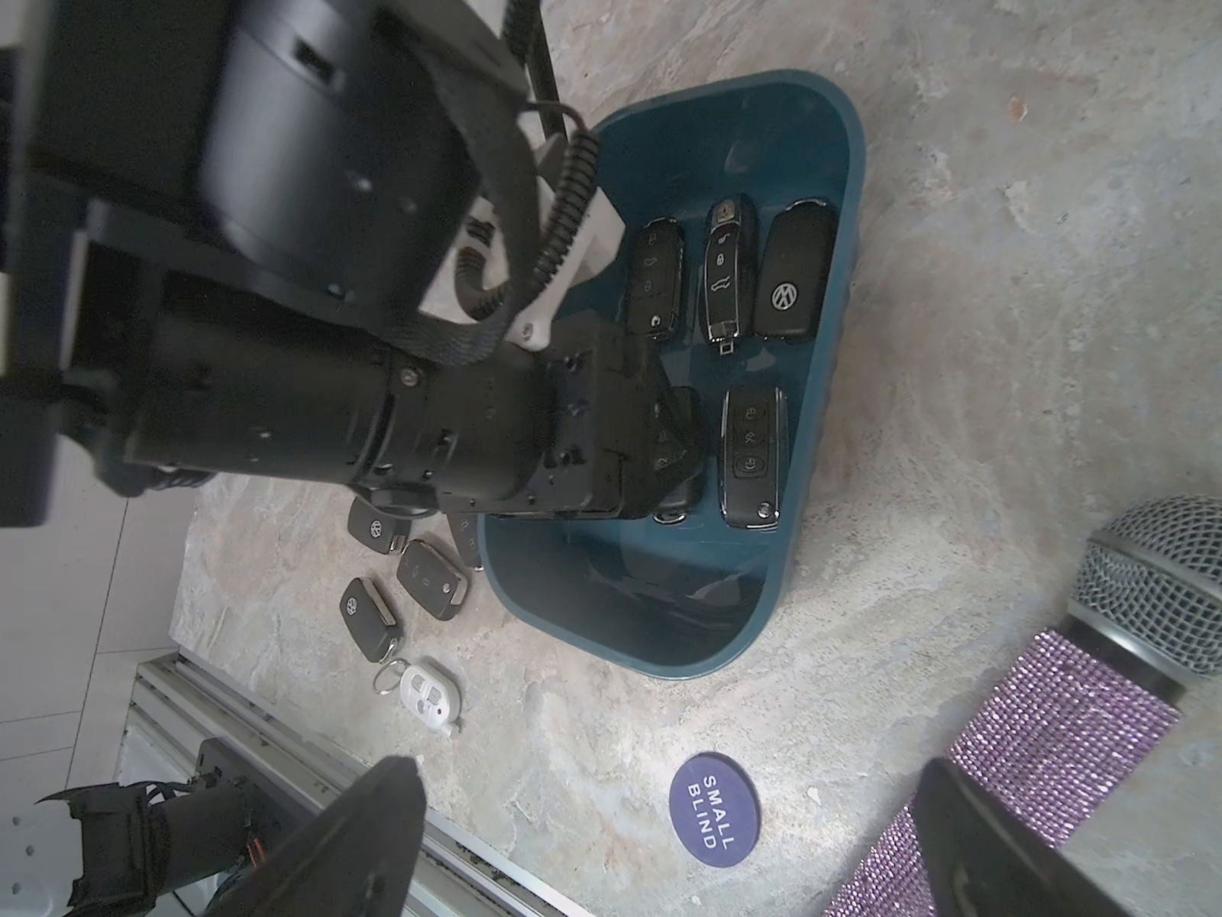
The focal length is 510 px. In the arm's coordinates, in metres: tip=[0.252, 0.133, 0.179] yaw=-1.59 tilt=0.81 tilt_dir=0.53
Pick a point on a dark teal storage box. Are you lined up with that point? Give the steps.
Dark teal storage box: pixel (661, 597)
Where the gripper would land if lowered straight down: (844, 666)
Error right in the picture ≈ -0.095 m
Error up in the picture ≈ 0.028 m
Picture right, in the arm's axes = (cos(yaw), sin(yaw)) = (cos(-1.59), sin(-1.59)) = (-0.019, -1.000)
Picture up, in the arm's axes = (-sin(yaw), cos(yaw)) = (1.000, -0.019)
Move = error right × picture right + error up × picture up = -0.095 × (-0.019, -1.000) + 0.028 × (1.000, -0.019) = (0.030, 0.094) m
New position = tip + move = (0.252, 0.133) + (0.030, 0.094) = (0.282, 0.227) m
Length of the move = √(0.030² + 0.094²) = 0.099 m
Lined up (within 0.02 m)? 0.099 ≥ 0.02, so no
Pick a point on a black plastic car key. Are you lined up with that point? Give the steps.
Black plastic car key: pixel (727, 297)
Where the gripper would land if lowered straight down: (844, 666)
Error right in the picture ≈ -0.042 m
Error up in the picture ≈ 0.172 m
Picture right, in the arm's axes = (cos(yaw), sin(yaw)) = (cos(-1.59), sin(-1.59)) = (-0.019, -1.000)
Picture up, in the arm's axes = (-sin(yaw), cos(yaw)) = (1.000, -0.019)
Move = error right × picture right + error up × picture up = -0.042 × (-0.019, -1.000) + 0.172 × (1.000, -0.019) = (0.173, 0.039) m
New position = tip + move = (0.252, 0.133) + (0.173, 0.039) = (0.425, 0.172) m
Length of the move = √(0.173² + 0.039²) = 0.177 m
Lined up (within 0.02 m)? 0.177 ≥ 0.02, so no
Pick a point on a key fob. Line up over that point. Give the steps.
Key fob: pixel (803, 231)
Where the gripper would land if lowered straight down: (844, 666)
Error right in the picture ≈ -0.002 m
Error up in the picture ≈ 0.196 m
Picture right, in the arm's axes = (cos(yaw), sin(yaw)) = (cos(-1.59), sin(-1.59)) = (-0.019, -1.000)
Picture up, in the arm's axes = (-sin(yaw), cos(yaw)) = (1.000, -0.019)
Move = error right × picture right + error up × picture up = -0.002 × (-0.019, -1.000) + 0.196 × (1.000, -0.019) = (0.196, -0.002) m
New position = tip + move = (0.252, 0.133) + (0.196, -0.002) = (0.448, 0.131) m
Length of the move = √(0.196² + (-0.002)²) = 0.196 m
Lined up to begin with (within 0.02 m)? 0.196 ≥ 0.02, so no
